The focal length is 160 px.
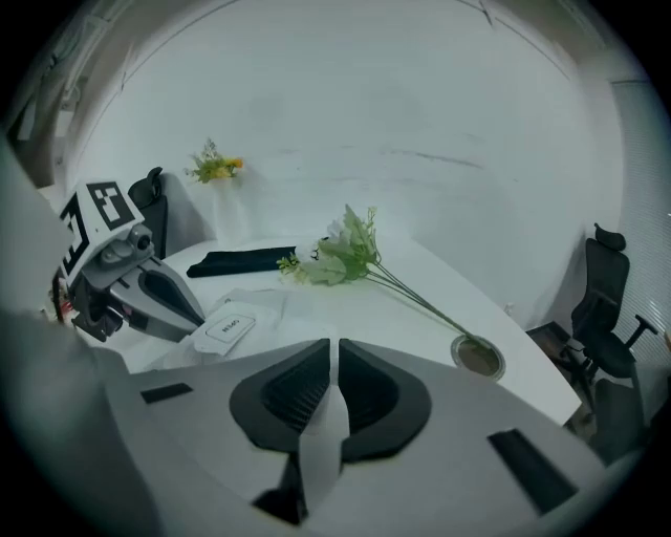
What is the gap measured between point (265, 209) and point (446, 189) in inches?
25.84

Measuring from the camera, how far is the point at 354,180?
484 mm

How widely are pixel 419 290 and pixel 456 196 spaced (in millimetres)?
474

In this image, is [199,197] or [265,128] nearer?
[265,128]

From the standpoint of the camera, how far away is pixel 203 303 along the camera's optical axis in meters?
0.215

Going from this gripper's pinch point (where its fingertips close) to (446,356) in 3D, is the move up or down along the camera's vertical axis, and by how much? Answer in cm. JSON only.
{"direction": "down", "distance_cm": 4.2}

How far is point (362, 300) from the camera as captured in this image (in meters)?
0.232

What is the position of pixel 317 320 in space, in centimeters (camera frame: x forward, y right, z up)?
(19.5, -2.4, -7.1)

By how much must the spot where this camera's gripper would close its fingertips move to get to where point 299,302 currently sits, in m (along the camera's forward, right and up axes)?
(0.122, -0.047, -0.003)

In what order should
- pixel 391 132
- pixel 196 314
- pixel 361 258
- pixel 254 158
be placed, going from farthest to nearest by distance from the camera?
pixel 254 158, pixel 391 132, pixel 361 258, pixel 196 314

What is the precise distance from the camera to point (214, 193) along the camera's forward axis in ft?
1.340

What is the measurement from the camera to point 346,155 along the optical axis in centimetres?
45.1

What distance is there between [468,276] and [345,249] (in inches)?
27.67

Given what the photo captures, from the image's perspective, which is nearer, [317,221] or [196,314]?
[196,314]

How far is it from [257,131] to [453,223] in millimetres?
787

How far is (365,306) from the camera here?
21.9 cm

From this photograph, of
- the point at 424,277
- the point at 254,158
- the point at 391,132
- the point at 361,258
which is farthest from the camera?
the point at 254,158

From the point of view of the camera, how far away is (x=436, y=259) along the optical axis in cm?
37.1

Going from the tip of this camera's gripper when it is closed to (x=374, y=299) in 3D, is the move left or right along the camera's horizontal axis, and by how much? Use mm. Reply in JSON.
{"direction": "right", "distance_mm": 66}

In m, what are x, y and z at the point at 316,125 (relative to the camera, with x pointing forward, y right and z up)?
(0.410, -0.064, 0.450)

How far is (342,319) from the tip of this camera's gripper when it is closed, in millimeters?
93

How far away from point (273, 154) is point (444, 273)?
61.3 cm

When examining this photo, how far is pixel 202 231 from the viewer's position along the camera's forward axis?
1.865ft

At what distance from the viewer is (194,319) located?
0.127 metres

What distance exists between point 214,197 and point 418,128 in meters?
0.707

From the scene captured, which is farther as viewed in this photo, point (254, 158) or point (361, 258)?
point (254, 158)

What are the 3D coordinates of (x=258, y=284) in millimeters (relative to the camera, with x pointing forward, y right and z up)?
(273, -142, -36)
